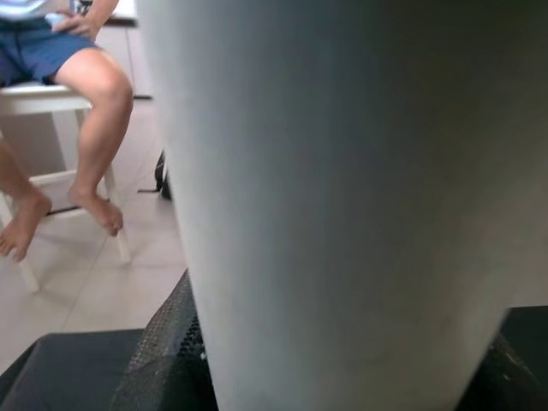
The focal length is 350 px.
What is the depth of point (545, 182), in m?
0.047
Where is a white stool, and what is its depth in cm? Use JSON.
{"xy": [27, 98], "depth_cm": 88.3}
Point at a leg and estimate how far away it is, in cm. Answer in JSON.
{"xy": [90, 72], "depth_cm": 89.0}
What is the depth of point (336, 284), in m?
0.053
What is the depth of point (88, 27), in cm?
100.3
